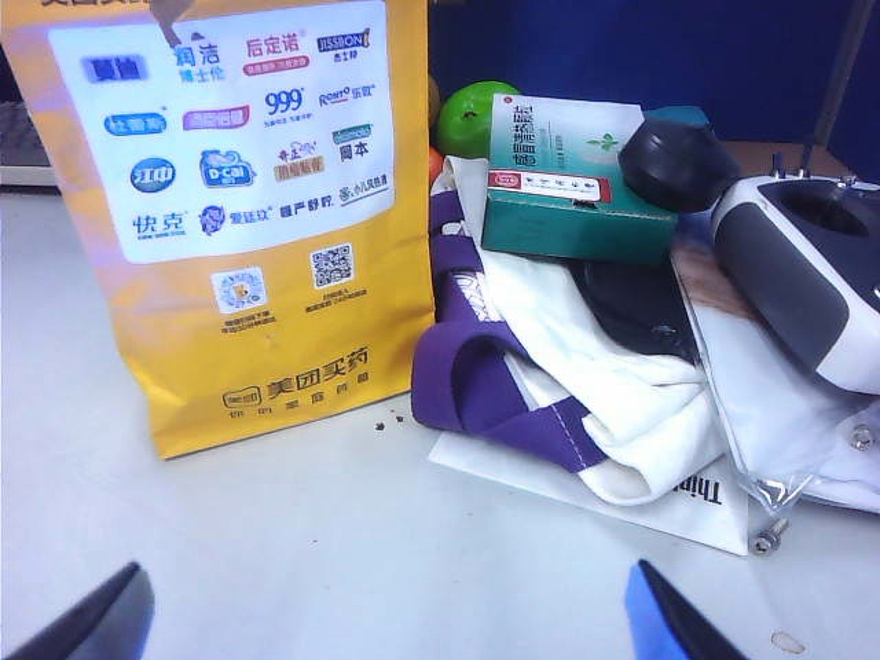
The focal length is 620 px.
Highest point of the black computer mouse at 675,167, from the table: 13 centimeters
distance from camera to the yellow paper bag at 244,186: 25 centimeters
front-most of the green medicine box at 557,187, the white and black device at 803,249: the white and black device
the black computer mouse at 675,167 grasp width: 6 centimeters
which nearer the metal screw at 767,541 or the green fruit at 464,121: the metal screw
